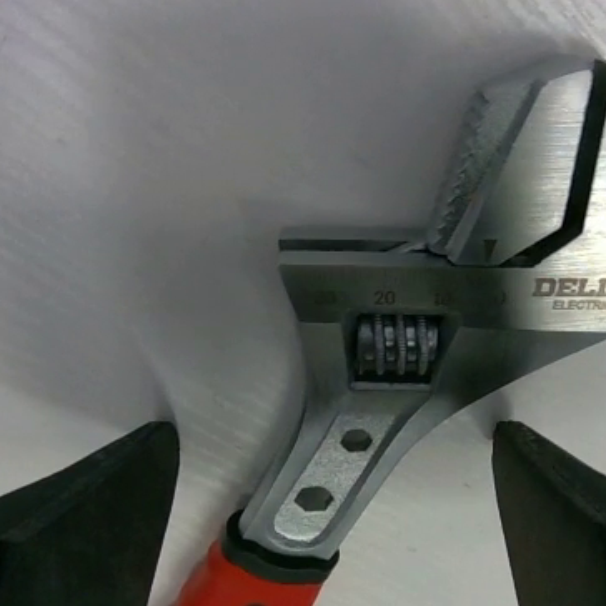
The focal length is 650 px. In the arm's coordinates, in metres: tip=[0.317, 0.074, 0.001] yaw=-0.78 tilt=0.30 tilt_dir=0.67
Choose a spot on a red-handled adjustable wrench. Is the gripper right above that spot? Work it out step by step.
Red-handled adjustable wrench: at (545, 253)
Going straight down, the gripper lands at: (333, 433)
Offset right in the picture ≈ 0.038 m
Offset up in the picture ≈ 0.049 m
Picture right, in the arm's axes = (cos(yaw), sin(yaw)) = (cos(-0.78), sin(-0.78)) = (0.711, -0.703)
Picture up, in the arm's axes = (-sin(yaw), cos(yaw)) = (0.703, 0.711)
Move = offset right × picture right + offset up × picture up = 0.038 × (0.711, -0.703) + 0.049 × (0.703, 0.711) = (0.061, 0.008) m
Target = tip + move = (0.317, 0.074) + (0.061, 0.008) = (0.378, 0.082) m
Length of the move = √(0.061² + 0.008²) = 0.062 m
Lined up (within 0.02 m)? 0.062 ≥ 0.02, so no
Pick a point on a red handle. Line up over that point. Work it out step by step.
Red handle: at (245, 601)
Going straight down, the gripper lands at: (333, 433)
Offset right in the picture ≈ -0.024 m
Offset up in the picture ≈ -0.044 m
Picture right, in the arm's axes = (cos(yaw), sin(yaw)) = (cos(-0.78), sin(-0.78)) = (0.711, -0.703)
Picture up, in the arm's axes = (-sin(yaw), cos(yaw)) = (0.703, 0.711)
Move = offset right × picture right + offset up × picture up = -0.024 × (0.711, -0.703) + (-0.044) × (0.703, 0.711) = (-0.048, -0.014) m
Target = tip + move = (0.317, 0.074) + (-0.048, -0.014) = (0.269, 0.060) m
Length of the move = √((-0.048)² + (-0.014)²) = 0.050 m
Lined up to begin with (within 0.02 m)? 0.050 ≥ 0.02, so no
